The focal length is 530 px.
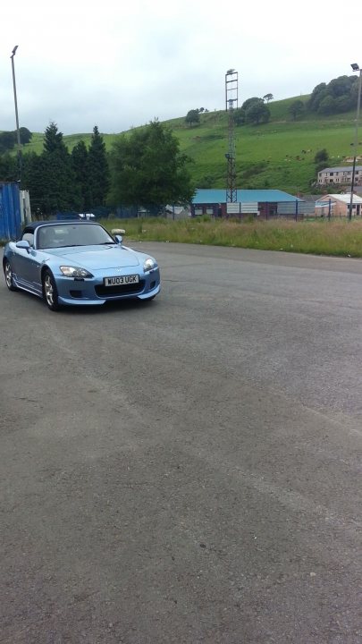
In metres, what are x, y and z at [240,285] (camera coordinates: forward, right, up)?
(10.78, 1.21, 0.73)

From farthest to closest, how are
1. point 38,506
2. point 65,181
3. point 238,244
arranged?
point 65,181, point 238,244, point 38,506

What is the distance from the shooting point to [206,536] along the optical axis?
272 cm

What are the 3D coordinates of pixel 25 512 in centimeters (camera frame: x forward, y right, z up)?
(299, -87, -106)

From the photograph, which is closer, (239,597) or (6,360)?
(239,597)

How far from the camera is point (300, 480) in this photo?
3.22 m

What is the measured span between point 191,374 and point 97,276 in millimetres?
3255

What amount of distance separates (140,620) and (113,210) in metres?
64.7

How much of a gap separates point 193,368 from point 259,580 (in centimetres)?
311

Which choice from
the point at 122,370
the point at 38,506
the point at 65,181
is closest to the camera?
the point at 38,506

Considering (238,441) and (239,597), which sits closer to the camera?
(239,597)

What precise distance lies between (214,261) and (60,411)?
12.0 metres

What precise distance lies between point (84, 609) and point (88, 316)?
6021 mm

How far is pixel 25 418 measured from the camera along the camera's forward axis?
429 centimetres

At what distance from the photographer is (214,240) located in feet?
76.3

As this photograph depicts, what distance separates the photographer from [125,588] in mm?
2379

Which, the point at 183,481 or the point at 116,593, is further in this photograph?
the point at 183,481

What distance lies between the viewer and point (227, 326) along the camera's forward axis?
7.18 meters

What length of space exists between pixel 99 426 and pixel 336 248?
15.5 m

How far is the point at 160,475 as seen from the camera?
3.32 metres

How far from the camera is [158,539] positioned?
2705 millimetres

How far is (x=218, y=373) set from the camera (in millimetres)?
5238

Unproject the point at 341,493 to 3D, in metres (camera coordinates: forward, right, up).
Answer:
(3.08, 0.93, -0.99)
